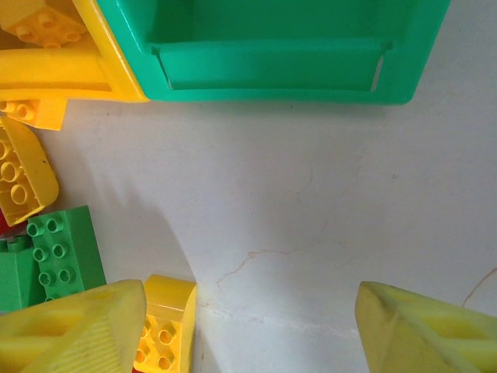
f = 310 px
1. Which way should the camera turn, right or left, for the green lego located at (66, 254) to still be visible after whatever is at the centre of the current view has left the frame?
left
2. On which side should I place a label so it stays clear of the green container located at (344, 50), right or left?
left
